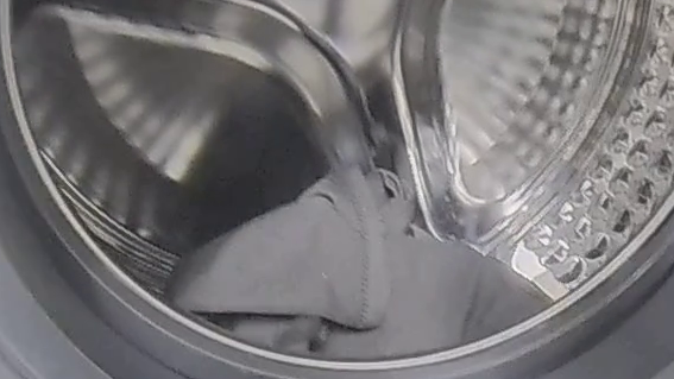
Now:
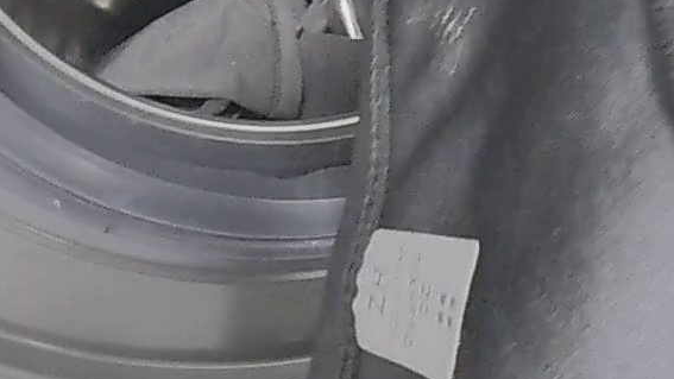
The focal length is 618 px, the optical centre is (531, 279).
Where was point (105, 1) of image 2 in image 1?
[180, 170]
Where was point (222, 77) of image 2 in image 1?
[314, 293]
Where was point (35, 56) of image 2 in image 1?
[137, 301]
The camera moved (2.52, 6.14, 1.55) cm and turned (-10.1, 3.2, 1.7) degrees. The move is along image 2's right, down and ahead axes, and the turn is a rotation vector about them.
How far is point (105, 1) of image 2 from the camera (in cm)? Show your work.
Match in image 1: (180, 170)
Lens distortion: too large to triangulate
Estimated depth ≈ 37.7 cm
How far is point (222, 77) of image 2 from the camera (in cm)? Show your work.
Match in image 1: (314, 293)
Lens distortion: too large to triangulate
Estimated depth ≈ 31.1 cm
